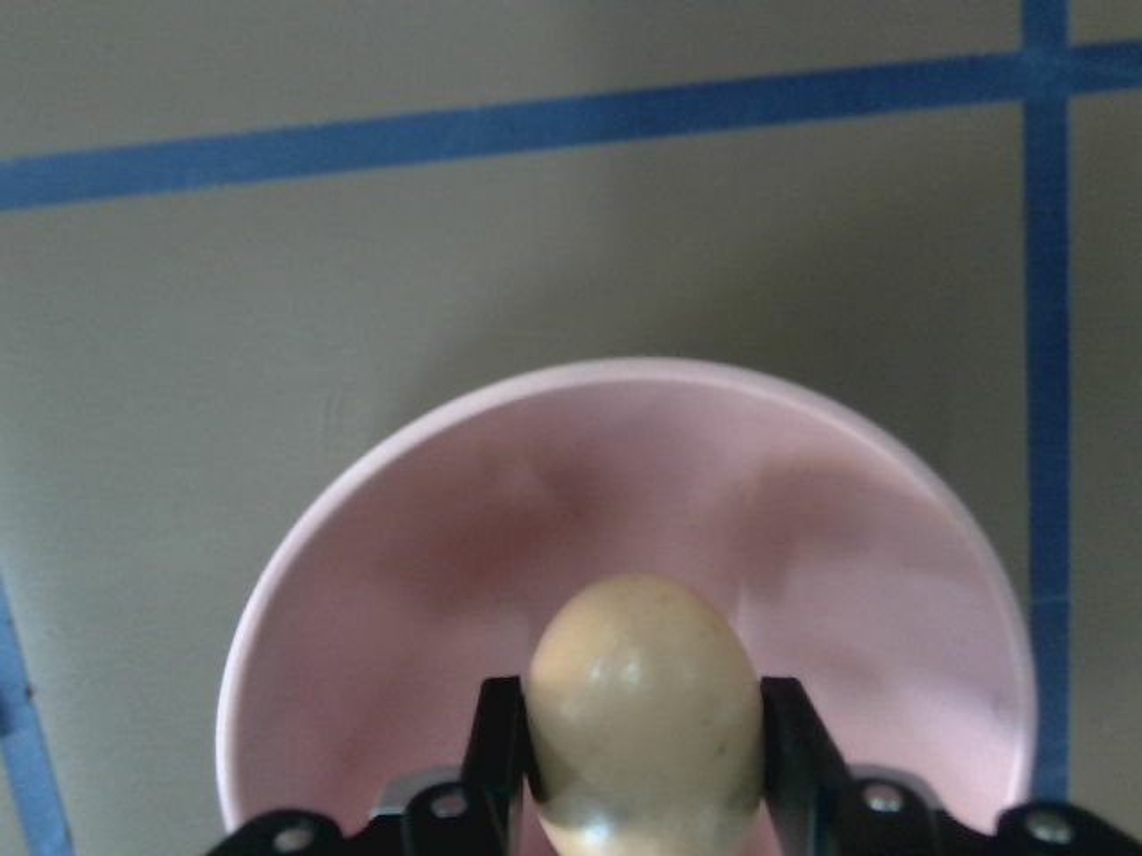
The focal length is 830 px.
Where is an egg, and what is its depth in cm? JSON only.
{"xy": [639, 691], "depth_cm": 13.1}
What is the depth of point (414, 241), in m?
0.169
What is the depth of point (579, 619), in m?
0.142
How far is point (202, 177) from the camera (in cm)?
16.6
